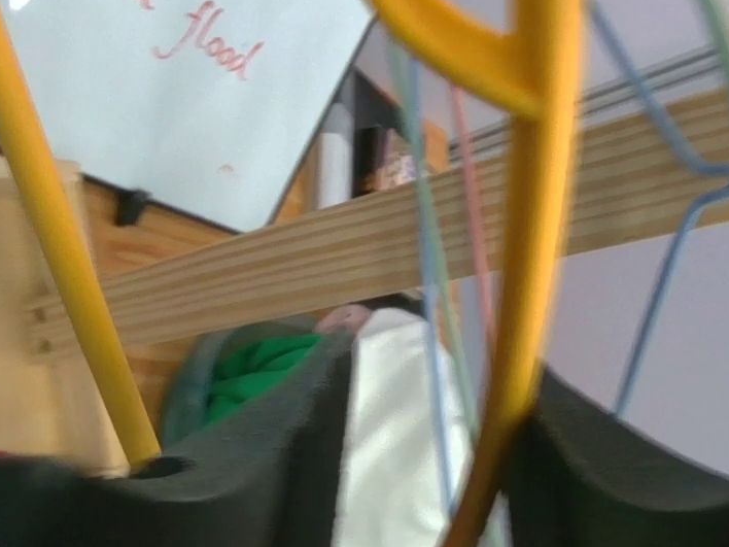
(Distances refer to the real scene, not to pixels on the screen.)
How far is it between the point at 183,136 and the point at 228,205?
8.2 cm

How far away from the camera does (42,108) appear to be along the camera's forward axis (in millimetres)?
500

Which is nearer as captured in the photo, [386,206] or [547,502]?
[547,502]

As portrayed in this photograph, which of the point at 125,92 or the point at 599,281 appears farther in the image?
the point at 599,281

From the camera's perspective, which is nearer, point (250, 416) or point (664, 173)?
point (250, 416)

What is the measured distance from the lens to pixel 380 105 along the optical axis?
915 mm

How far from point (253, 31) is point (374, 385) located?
31.7 cm

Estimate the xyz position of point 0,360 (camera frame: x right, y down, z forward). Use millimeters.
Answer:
(-249, 59, 485)

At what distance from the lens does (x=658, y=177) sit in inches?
9.39

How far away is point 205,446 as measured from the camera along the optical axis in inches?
3.39

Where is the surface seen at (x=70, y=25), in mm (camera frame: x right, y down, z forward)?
(-207, -176, 488)

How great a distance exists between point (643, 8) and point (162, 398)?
71.0 cm

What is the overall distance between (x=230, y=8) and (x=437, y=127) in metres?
0.558

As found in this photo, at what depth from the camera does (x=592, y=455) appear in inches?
3.11

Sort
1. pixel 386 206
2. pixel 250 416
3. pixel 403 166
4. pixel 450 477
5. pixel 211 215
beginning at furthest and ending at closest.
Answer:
1. pixel 403 166
2. pixel 211 215
3. pixel 450 477
4. pixel 386 206
5. pixel 250 416

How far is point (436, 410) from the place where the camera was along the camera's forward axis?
52.3cm

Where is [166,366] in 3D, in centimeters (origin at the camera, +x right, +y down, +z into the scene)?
(-16.6, 7.8, 58.6)

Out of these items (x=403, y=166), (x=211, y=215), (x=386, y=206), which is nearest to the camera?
(x=386, y=206)

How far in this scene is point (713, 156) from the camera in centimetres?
22.1

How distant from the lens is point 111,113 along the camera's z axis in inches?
20.92

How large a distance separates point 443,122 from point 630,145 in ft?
2.741

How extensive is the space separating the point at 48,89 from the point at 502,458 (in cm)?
49.0

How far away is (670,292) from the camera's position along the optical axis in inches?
33.16
